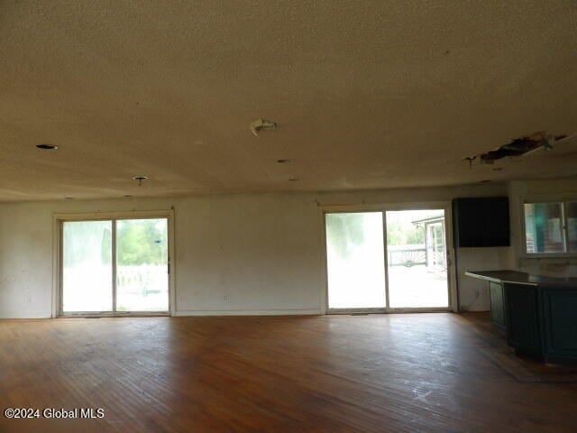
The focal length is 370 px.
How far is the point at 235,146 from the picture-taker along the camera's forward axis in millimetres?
3719

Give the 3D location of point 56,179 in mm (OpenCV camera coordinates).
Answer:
(-3295, -531, 5211)

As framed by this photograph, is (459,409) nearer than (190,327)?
Yes

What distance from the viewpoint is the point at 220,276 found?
7398mm

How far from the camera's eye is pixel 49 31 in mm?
1650

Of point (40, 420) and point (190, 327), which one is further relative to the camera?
point (190, 327)

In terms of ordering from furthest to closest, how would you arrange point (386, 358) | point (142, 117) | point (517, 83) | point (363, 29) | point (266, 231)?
point (266, 231), point (386, 358), point (142, 117), point (517, 83), point (363, 29)

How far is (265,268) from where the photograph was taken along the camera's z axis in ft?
24.1

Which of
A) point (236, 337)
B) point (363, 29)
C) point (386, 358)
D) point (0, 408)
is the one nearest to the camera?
point (363, 29)

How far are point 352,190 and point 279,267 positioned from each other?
2.09 m

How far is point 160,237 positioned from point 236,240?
1.64 metres

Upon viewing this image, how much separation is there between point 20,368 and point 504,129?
5.97m

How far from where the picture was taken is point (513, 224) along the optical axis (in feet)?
22.1

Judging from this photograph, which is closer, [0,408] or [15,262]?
[0,408]

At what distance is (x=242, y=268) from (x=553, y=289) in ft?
16.7

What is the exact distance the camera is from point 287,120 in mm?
2959

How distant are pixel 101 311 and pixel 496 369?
7.19 m

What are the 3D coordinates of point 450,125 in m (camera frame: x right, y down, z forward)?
(1.42, -0.80, 3.23)

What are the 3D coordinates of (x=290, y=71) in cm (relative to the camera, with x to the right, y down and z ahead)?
(1, -83, 211)

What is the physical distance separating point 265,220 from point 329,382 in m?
4.12

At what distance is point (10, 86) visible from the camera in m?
2.17

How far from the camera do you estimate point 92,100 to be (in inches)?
96.3

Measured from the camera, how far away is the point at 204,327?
6.35 metres
